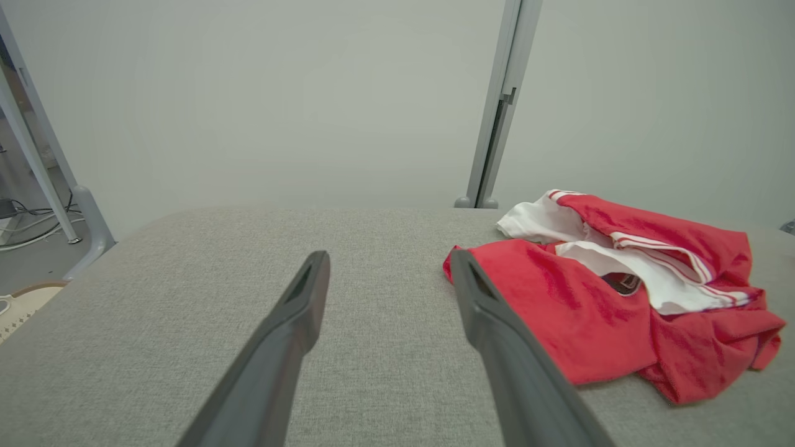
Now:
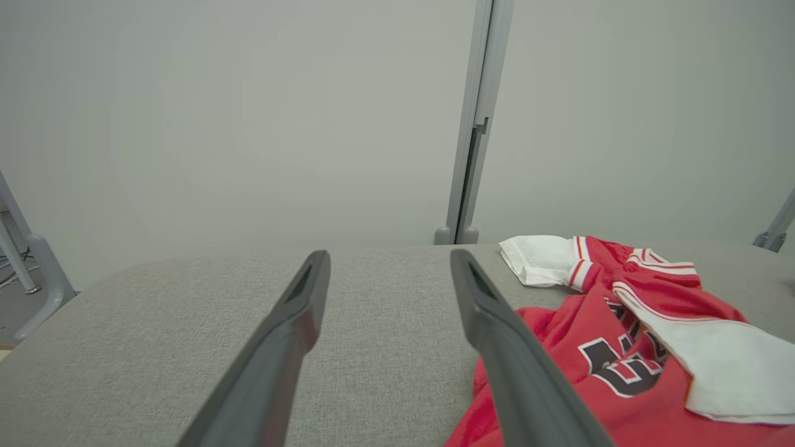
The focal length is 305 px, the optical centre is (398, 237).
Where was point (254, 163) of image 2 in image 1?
[285, 123]
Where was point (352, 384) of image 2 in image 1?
[382, 304]
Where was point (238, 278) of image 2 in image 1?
[277, 220]
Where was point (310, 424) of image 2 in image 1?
[347, 329]
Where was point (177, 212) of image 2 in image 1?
[212, 168]
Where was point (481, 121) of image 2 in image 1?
[508, 92]
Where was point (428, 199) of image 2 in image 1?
[451, 167]
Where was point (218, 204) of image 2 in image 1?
[250, 162]
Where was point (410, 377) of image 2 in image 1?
[433, 302]
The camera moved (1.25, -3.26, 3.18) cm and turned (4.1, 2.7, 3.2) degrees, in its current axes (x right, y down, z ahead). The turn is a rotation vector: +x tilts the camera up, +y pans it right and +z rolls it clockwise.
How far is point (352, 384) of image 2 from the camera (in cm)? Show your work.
Match in image 1: (382, 304)
Lens distortion: small
Without the rotation = (382, 304) rotated by (-4.1, -2.7, -3.2) degrees = (372, 329)
Shift in y = 329 - 384 = -55 px
Pixels from centre = 329 - 237 = 92 px
Depth = (focal length * move down - pixels from centre * move ahead) / shift = (305 * (-3.26) - 92 * 3.18) / (-55) = (-994.3 - 292.56) / (-55) = -1286.86 / (-55) = 23.4 cm
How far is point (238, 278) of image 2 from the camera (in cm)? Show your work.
Match in image 1: (277, 220)
Lens distortion: small
Without the rotation = (277, 220) rotated by (-4.1, -2.7, -3.2) degrees = (260, 249)
Shift in y = 249 - 278 = -29 px
Pixels from centre = 249 - 237 = 12 px
Depth = (focal length * move down - pixels from centre * move ahead) / shift = (305 * (-3.26) - 12 * 3.18) / (-29) = (-994.3 - 38.16) / (-29) = -1032.46 / (-29) = 35.6 cm
